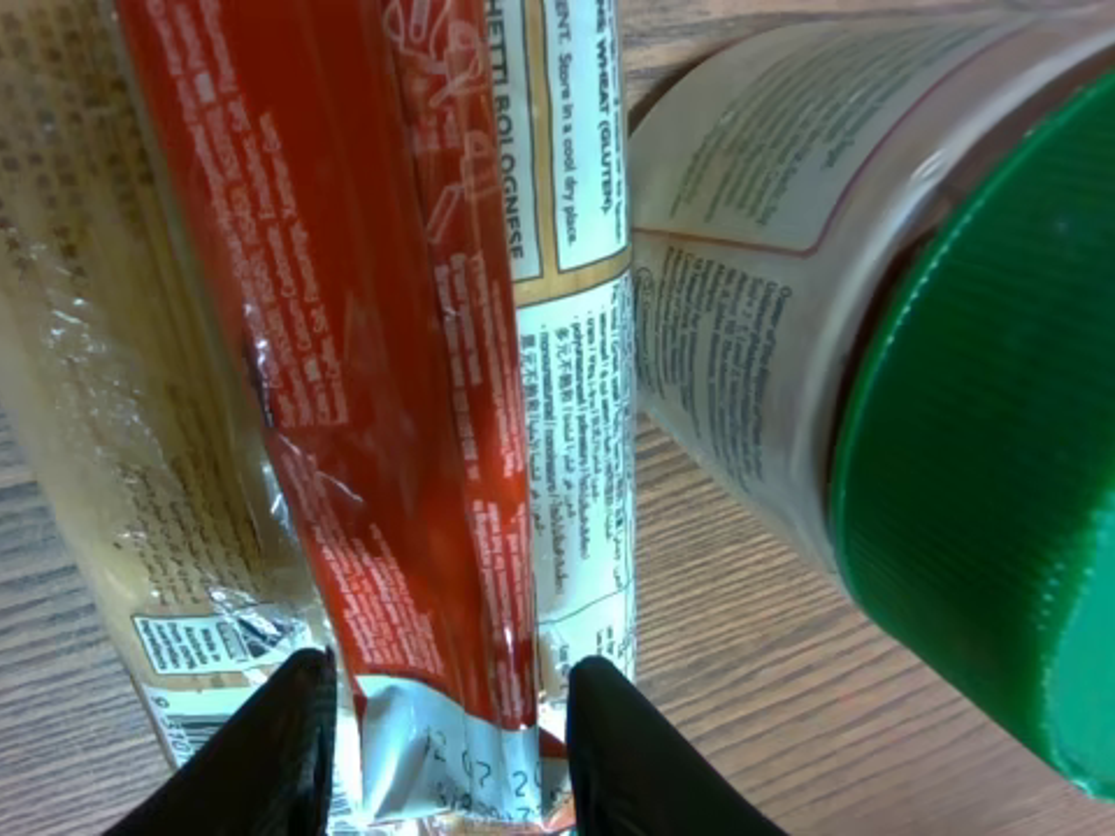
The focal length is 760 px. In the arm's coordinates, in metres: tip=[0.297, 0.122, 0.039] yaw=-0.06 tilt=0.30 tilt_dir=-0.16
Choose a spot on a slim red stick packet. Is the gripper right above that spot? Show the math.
Slim red stick packet: pixel (317, 101)
Going straight down, the gripper lands at: (456, 691)
Offset right in the image ≈ -0.012 m
Offset up in the image ≈ 0.069 m
Image right, in the arm's axes = (cos(yaw), sin(yaw)) = (cos(-0.06), sin(-0.06)) = (0.998, -0.060)
Image up, in the arm's axes = (-sin(yaw), cos(yaw)) = (0.060, 0.998)
Move = offset right * image right + offset up * image up = -0.012 * (0.998, -0.060) + 0.069 * (0.060, 0.998) = (-0.008, 0.070) m
Target = tip + move = (0.297, 0.122) + (-0.008, 0.070) = (0.289, 0.192) m
Distance to move = sqrt((-0.008)^2 + 0.070^2) = 0.070 m
Lined up (within 0.02 m)? 0.070 >= 0.02, so no
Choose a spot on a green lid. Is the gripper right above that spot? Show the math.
Green lid: pixel (1018, 472)
Going straight down, the gripper lands at: (456, 691)
Offset right in the image ≈ 0.031 m
Offset up in the image ≈ 0.046 m
Image right, in the arm's axes = (cos(yaw), sin(yaw)) = (cos(-0.06), sin(-0.06)) = (0.998, -0.060)
Image up, in the arm's axes = (-sin(yaw), cos(yaw)) = (0.060, 0.998)
Move = offset right * image right + offset up * image up = 0.031 * (0.998, -0.060) + 0.046 * (0.060, 0.998) = (0.034, 0.044) m
Target = tip + move = (0.297, 0.122) + (0.034, 0.044) = (0.331, 0.166) m
Distance to move = sqrt(0.034^2 + 0.044^2) = 0.056 m
Lined up (within 0.02 m)? 0.056 >= 0.02, so no
